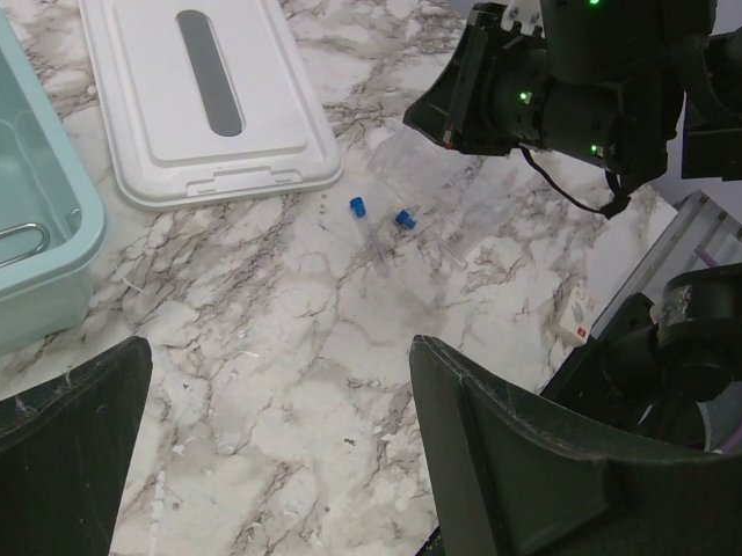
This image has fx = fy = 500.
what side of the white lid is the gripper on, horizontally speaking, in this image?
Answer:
right
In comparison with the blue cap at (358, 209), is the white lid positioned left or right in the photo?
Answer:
left
